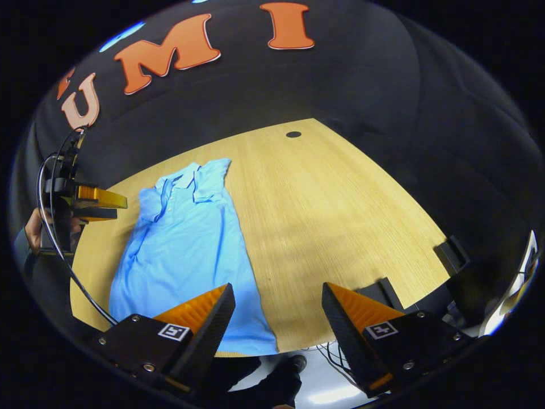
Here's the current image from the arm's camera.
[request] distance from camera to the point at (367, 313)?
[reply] 8.1 centimetres
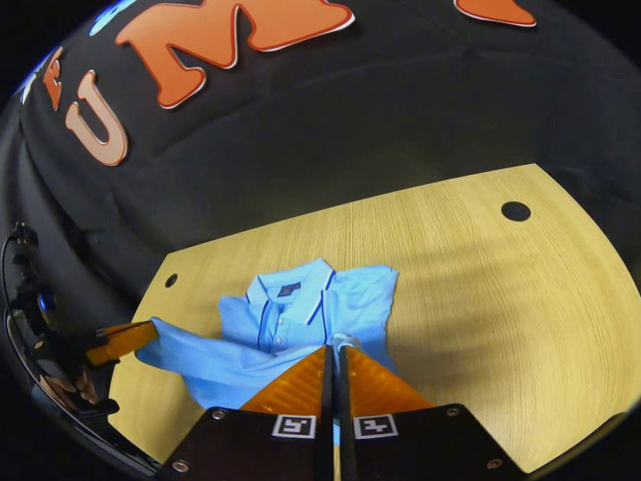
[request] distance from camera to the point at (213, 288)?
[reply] 49.2 centimetres
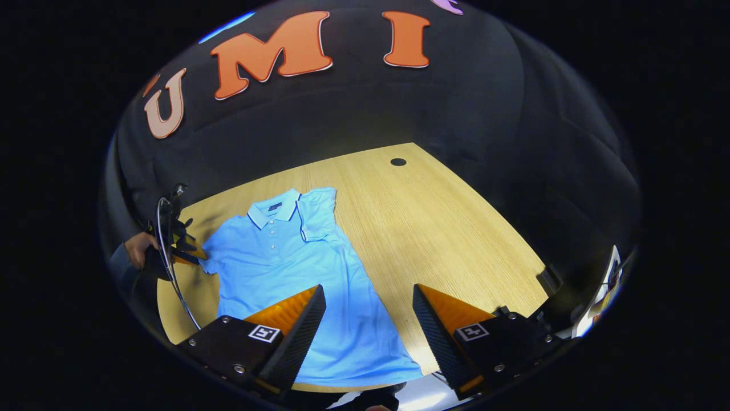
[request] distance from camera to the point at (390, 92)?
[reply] 46.4 centimetres
